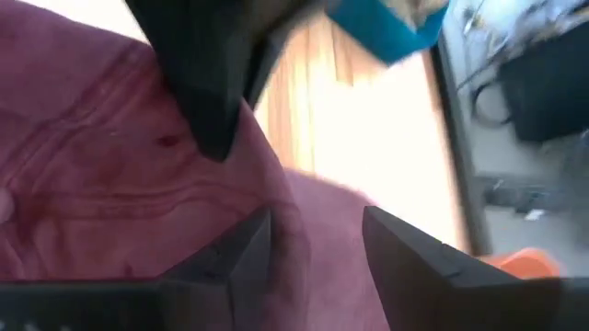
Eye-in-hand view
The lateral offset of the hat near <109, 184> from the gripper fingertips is 9 cm to the left.
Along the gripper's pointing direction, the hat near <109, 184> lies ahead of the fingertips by 2 cm.
